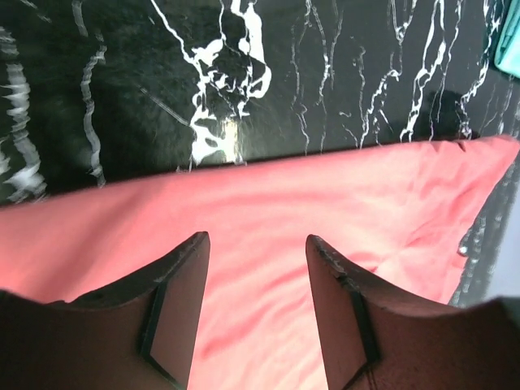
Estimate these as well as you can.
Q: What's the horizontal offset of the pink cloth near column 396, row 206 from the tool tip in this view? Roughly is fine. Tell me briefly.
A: It comes to 0.14 m right.
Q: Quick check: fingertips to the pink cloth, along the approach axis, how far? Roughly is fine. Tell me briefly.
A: Around 0.12 m to go.
